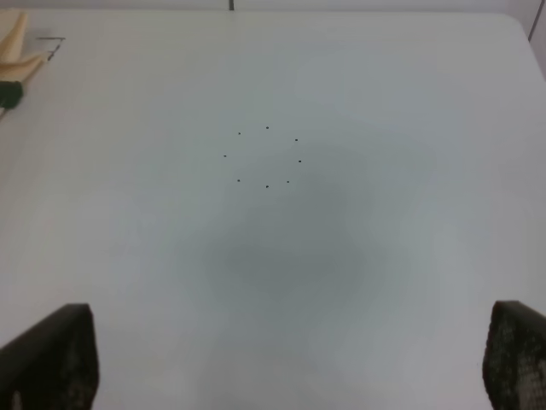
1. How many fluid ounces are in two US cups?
16 fluid ounces
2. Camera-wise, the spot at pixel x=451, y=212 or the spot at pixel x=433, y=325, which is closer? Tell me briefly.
The spot at pixel x=433, y=325 is nearer.
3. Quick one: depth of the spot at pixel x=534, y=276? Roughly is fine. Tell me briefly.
Its depth is about 44 cm.
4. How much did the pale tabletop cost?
The photo can't show that.
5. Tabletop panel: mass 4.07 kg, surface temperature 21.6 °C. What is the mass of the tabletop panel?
4.07 kg
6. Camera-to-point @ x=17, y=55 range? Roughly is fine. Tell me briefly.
Estimated at 60 cm.
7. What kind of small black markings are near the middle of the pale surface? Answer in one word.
Dots
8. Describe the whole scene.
The view looks down on a mostly empty, pale surface with a ring of small dark marks above its center. Two dark, blurry gripper fingers show at the lower left and lower right. Part of a tan and dark green object is visible at the upper left edge.
